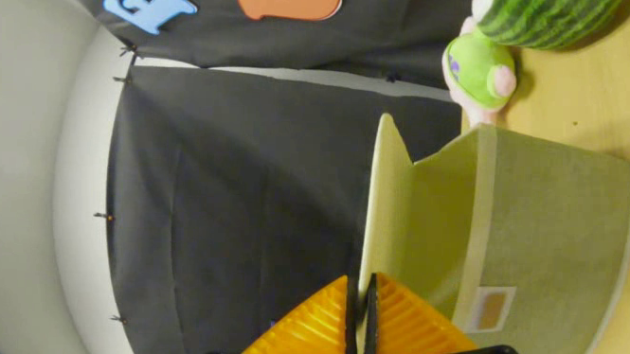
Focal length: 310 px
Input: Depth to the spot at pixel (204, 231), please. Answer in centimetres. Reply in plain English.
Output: Around 105.1 centimeters.
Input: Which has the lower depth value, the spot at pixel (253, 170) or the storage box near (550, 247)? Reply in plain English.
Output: The storage box near (550, 247), I think.
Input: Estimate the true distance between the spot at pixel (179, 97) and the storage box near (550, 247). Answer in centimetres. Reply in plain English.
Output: About 118.4 centimeters.
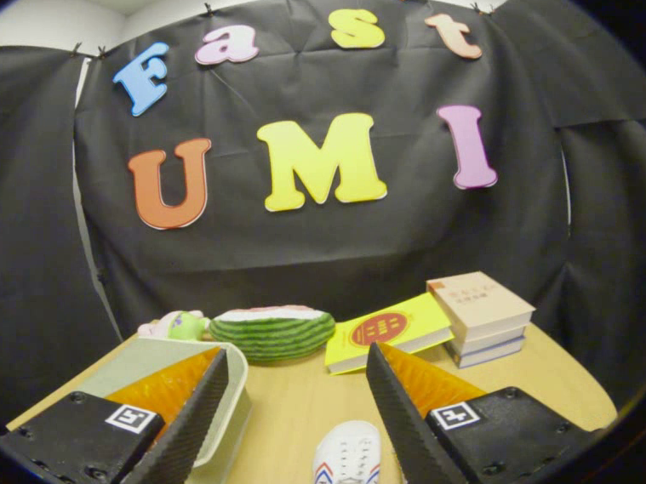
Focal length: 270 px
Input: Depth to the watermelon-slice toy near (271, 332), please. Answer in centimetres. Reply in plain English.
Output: Around 51.6 centimeters.
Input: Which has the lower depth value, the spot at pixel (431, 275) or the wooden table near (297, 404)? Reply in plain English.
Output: The wooden table near (297, 404), I think.
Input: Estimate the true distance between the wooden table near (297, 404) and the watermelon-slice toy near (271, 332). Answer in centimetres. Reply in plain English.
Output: About 17.8 centimeters.
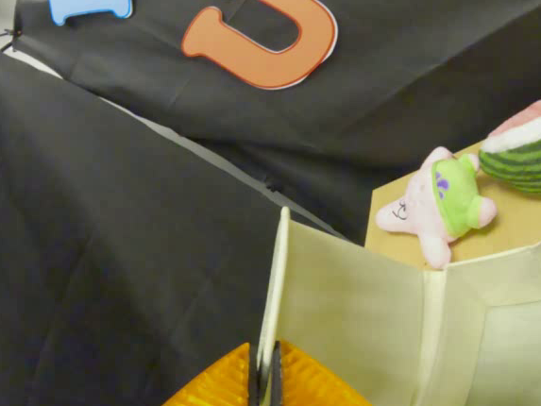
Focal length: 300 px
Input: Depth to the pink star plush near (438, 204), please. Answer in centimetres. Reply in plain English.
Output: Around 42.7 centimeters.
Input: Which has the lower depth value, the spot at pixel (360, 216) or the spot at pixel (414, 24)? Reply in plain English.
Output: The spot at pixel (414, 24), I think.
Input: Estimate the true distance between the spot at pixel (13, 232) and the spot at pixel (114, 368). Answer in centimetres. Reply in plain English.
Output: About 46.2 centimeters.
